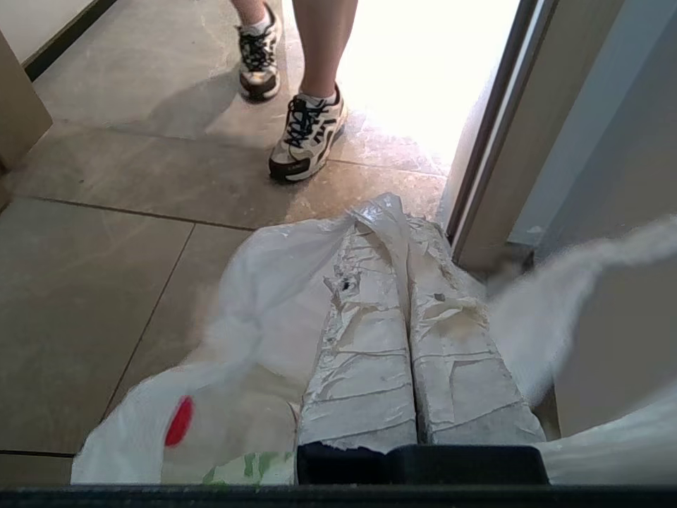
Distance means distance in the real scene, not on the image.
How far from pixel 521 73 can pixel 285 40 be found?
40.33 inches

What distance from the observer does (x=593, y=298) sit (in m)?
0.618

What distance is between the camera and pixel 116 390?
2.459 feet

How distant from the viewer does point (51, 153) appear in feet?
3.578

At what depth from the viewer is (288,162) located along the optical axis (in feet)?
3.356

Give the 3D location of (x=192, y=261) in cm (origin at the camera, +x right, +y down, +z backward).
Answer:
(-28.6, 1.5, -91.2)

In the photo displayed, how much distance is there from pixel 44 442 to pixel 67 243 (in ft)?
1.297

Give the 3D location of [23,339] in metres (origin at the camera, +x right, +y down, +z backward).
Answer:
(-0.543, 0.147, -0.804)

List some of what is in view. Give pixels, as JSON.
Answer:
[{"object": "trash bag", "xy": [242, 375]}]

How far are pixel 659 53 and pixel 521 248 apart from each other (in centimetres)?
40.6

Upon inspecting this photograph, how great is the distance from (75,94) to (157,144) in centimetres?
32.7

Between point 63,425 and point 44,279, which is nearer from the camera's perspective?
point 63,425

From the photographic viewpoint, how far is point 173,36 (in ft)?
4.694

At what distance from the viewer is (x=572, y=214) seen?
2.386ft

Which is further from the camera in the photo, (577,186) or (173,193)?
(173,193)

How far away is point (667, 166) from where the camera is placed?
494mm

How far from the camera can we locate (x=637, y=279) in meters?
0.524
